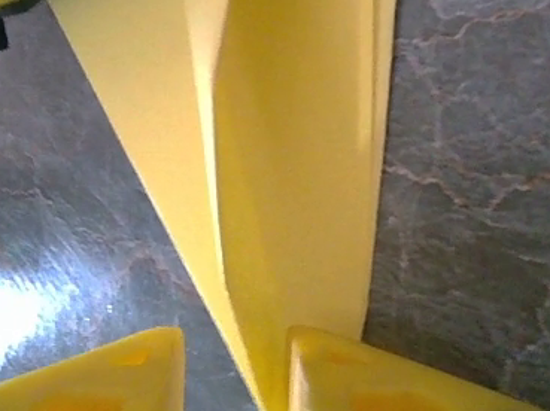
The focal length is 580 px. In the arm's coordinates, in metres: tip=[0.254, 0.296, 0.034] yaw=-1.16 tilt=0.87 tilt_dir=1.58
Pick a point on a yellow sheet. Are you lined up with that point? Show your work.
Yellow sheet: pixel (230, 34)
Going straight down, the gripper lands at: (294, 326)
Offset right in the image ~ -0.013 m
Offset up in the image ~ 0.050 m
Image right, in the arm's axes = (cos(yaw), sin(yaw)) = (cos(-1.16), sin(-1.16)) = (0.399, -0.917)
Image up, in the arm's axes = (-sin(yaw), cos(yaw)) = (0.917, 0.399)
Move = offset right * image right + offset up * image up = -0.013 * (0.399, -0.917) + 0.050 * (0.917, 0.399) = (0.041, 0.032) m
New position = tip + move = (0.254, 0.296) + (0.041, 0.032) = (0.295, 0.328) m
Length of the move = sqrt(0.041**2 + 0.032**2) = 0.052 m
Lined up (within 0.02 m)? 0.052 >= 0.02, so no
